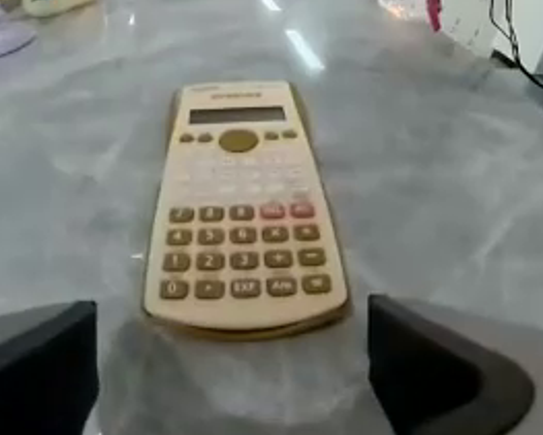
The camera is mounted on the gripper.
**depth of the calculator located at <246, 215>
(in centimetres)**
12.6cm.

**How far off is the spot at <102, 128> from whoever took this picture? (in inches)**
7.2in.

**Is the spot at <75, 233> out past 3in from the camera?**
Yes.

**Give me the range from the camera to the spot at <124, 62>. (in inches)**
9.4in.

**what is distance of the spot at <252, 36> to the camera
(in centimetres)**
28.2cm.

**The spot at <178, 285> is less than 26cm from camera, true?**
Yes.

